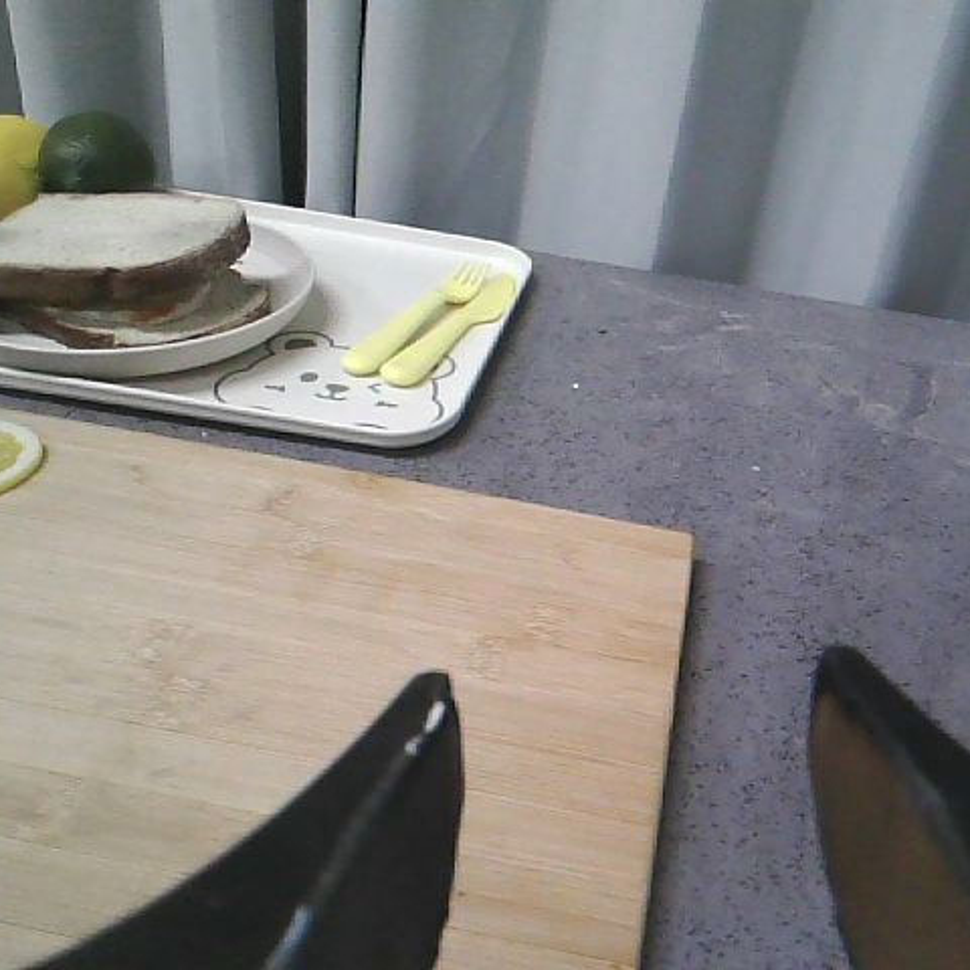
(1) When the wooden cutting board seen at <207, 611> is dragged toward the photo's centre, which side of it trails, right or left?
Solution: left
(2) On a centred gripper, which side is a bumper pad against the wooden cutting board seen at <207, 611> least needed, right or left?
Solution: right
